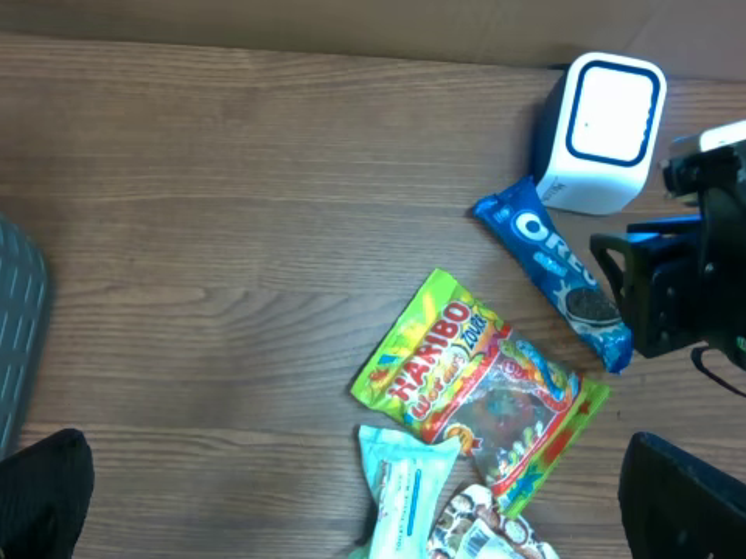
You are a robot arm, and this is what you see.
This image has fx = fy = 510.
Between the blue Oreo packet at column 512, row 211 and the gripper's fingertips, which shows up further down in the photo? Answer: The gripper's fingertips
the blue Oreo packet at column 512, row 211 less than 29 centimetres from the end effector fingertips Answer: Nope
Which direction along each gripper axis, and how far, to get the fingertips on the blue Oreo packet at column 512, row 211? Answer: 14.6 centimetres right, 7.3 centimetres down and 36.9 centimetres forward
